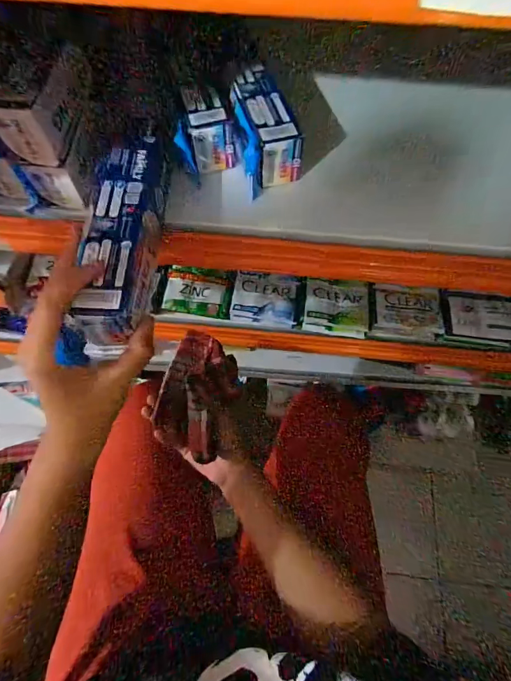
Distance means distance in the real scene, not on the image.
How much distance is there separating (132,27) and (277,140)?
137 mm

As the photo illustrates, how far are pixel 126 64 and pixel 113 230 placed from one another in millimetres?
141

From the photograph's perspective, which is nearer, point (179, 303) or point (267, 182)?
point (267, 182)

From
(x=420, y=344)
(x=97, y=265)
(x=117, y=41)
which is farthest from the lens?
(x=420, y=344)

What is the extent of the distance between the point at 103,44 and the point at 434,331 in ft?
1.492

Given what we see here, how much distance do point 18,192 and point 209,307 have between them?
247 mm

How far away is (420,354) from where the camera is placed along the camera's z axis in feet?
1.591

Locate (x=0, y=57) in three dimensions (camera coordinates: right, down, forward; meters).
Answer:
(-0.168, -0.186, 0.236)

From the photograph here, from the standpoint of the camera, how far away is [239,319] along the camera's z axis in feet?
1.609

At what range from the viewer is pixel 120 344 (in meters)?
0.245

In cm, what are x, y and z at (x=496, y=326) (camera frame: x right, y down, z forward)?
(30.3, -1.7, 45.3)

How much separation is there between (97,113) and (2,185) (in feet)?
0.328

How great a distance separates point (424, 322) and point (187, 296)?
1.045ft

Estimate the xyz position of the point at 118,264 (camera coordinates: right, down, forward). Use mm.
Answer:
(-94, -52, 246)

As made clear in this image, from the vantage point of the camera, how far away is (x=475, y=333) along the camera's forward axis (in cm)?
47.1

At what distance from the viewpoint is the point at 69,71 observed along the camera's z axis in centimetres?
26.6

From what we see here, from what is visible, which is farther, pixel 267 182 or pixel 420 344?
pixel 420 344

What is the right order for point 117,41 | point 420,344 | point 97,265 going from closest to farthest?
point 97,265, point 117,41, point 420,344

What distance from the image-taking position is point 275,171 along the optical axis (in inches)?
12.49

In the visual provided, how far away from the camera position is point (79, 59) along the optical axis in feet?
0.875

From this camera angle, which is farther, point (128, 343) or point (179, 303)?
point (179, 303)

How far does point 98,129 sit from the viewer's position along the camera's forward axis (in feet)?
0.944

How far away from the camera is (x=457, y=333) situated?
0.482 metres
